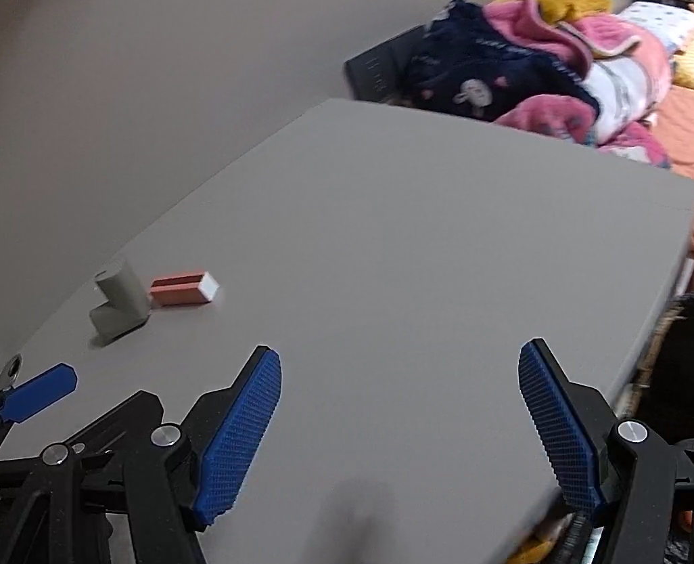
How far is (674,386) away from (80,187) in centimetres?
67.6

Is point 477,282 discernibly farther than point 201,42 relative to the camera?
No

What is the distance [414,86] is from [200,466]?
23.84 inches

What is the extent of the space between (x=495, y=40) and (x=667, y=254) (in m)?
0.422

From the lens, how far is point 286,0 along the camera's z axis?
1.475ft

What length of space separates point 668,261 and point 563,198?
0.094m

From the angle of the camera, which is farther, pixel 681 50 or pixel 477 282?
pixel 681 50

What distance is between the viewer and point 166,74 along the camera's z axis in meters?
0.412

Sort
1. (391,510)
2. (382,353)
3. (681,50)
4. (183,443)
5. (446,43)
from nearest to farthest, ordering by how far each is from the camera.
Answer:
1. (183,443)
2. (391,510)
3. (382,353)
4. (446,43)
5. (681,50)

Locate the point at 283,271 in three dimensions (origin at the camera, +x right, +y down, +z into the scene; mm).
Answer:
(-50, -8, 326)

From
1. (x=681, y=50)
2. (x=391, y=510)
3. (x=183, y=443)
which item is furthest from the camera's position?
(x=681, y=50)

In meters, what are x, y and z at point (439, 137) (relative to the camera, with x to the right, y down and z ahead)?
(0.088, -0.140, 0.380)

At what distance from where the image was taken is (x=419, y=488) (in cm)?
18.0

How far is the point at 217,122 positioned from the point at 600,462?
1.716ft

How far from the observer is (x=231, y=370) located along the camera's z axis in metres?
0.274

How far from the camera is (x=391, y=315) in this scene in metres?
0.257

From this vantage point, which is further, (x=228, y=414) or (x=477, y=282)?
(x=477, y=282)

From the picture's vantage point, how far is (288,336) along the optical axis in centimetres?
27.7

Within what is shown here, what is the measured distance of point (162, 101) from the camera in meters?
0.424

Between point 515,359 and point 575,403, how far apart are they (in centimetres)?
12.9

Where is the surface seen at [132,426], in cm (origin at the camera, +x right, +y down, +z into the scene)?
(-8.7, 5.9, 14.4)

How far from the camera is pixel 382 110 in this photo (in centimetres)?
47.0

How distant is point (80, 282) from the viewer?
45.2cm
